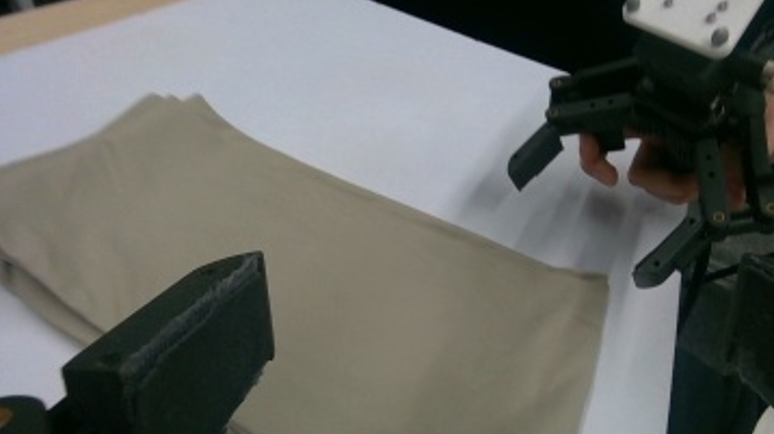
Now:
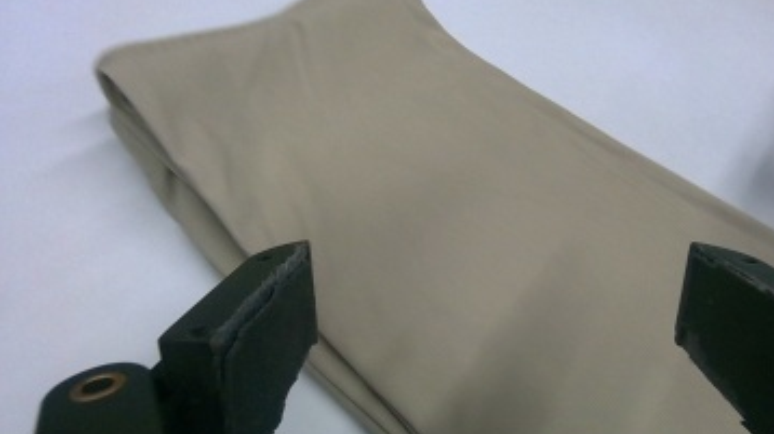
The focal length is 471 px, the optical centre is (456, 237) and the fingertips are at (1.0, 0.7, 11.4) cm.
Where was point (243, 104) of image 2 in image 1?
[64, 207]
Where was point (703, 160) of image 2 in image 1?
[436, 193]
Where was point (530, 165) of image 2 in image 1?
[298, 217]
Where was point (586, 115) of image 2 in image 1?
[348, 174]
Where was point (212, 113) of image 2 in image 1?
[38, 216]
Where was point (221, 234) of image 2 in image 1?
[51, 299]
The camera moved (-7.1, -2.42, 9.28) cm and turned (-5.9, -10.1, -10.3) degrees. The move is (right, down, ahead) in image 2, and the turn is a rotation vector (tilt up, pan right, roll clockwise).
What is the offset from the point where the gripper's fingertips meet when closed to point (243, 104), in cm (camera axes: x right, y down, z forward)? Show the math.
Match in image 1: (64, 207)
Lens distortion: small
With the camera's turn undone = (64, 207) rotated by (5.9, 10.1, 10.3) degrees = (196, 108)
Disparity in x = 196 - 243 = -47 px
Pixels from centre = 196 - 456 = -260 px
Depth = (focal length * move right - pixels from centre * move ahead) / disparity = (471 * (-7.1) - (-260) * 9.28) / (-47) = (-3344.1 - (-2412.8)) / (-47) = -931.3 / (-47) = 19.8 cm
Right of the camera = (x - centre x) * depth / focal length = (243 - 456) * 19.8 / 471 = -9.0 cm
Down from the camera = (y - centre y) * depth / focal length = (104 - 237) * 19.8 / 471 = -5.6 cm
Offset = (right, down, depth) - fingertips = (-9.0, -5.6, 19.8) - (1.0, 0.7, 11.4) = (-10.0, -6.3, 8.4) cm
Is that point where the fingertips would close? no
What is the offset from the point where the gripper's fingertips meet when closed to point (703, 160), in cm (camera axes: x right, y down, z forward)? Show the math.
Match in image 1: (436, 193)
Lens distortion: small
With the camera's turn undone = (436, 193) rotated by (5.9, 10.1, 10.3) degrees = (532, 148)
Disparity in x = 532 - 703 = -171 px
Pixels from centre = 532 - 456 = 76 px
Depth = (focal length * move right - pixels from centre * move ahead) / disparity = (471 * (-7.1) - 76 * 9.28) / (-171) = (-3344.1 - 705.28) / (-171) = -4049.38 / (-171) = 23.7 cm
Right of the camera = (x - centre x) * depth / focal length = (703 - 456) * 23.7 / 471 = 12.4 cm
Down from the camera = (y - centre y) * depth / focal length = (160 - 237) * 23.7 / 471 = -3.9 cm
Offset = (right, down, depth) - fingertips = (12.4, -3.9, 23.7) - (1.0, 0.7, 11.4) = (11.4, -4.6, 12.3) cm
Is that point where the fingertips would close? no
